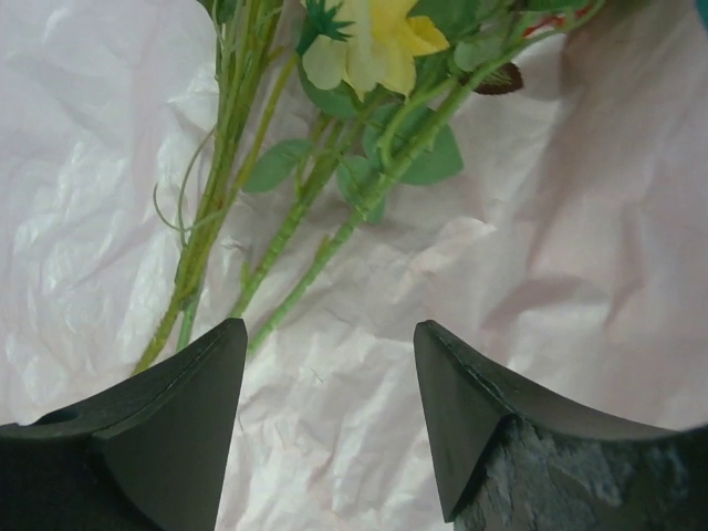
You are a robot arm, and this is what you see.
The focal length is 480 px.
Seen from the camera, the stems near x=218, y=166 lies at a depth of two hundred five millimetres.
Depth-wise, of the yellow bloom near x=373, y=50 and the spot at pixel x=460, y=96, the nearer is the yellow bloom near x=373, y=50.
The camera sees the spot at pixel x=689, y=185 at a depth of one hundred forty-one millimetres.
The 3D distance between the stems near x=218, y=166 and the spot at pixel x=461, y=422 comes to one hundred fifty-four millimetres.
The depth of the spot at pixel x=607, y=305 is one hundred eighty-six millimetres.
distance from the yellow bloom near x=373, y=50 to the spot at pixel x=607, y=305 is roughly one hundred twenty-eight millimetres
Seen from the camera, the spot at pixel x=461, y=422 lies at a depth of ninety-seven millimetres.
